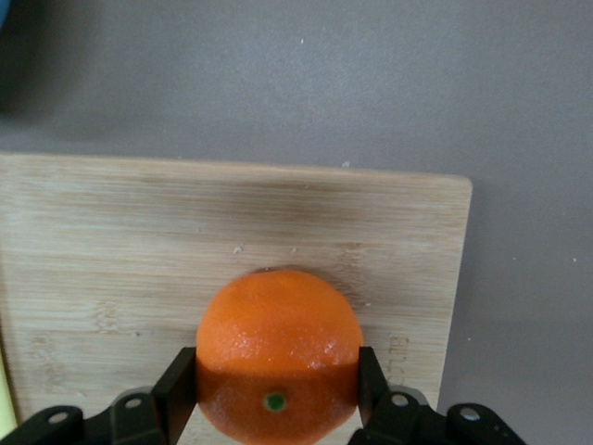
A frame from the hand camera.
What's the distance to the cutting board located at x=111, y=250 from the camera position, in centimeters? 17.7 cm
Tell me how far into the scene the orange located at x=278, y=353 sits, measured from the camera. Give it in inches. 5.2 in
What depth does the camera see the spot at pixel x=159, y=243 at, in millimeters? 176 mm
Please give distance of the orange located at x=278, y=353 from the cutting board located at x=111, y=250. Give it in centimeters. 10.3 cm
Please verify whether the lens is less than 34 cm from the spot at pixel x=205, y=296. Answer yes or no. yes
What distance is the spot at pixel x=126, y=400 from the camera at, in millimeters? 111 mm
